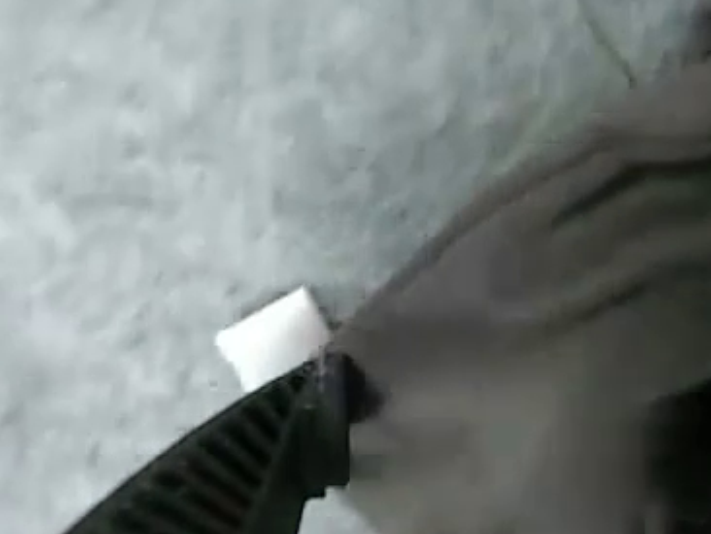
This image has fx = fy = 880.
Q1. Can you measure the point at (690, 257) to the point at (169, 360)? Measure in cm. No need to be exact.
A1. 7 centimeters

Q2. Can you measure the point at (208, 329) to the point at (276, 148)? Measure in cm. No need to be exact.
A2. 3 centimeters

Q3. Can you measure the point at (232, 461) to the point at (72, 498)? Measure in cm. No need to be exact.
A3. 4 centimeters

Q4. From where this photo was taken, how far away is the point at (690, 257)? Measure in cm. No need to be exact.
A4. 11 centimeters

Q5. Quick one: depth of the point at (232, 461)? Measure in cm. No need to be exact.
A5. 11 centimeters

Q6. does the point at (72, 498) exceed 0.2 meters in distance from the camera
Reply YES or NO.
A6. NO

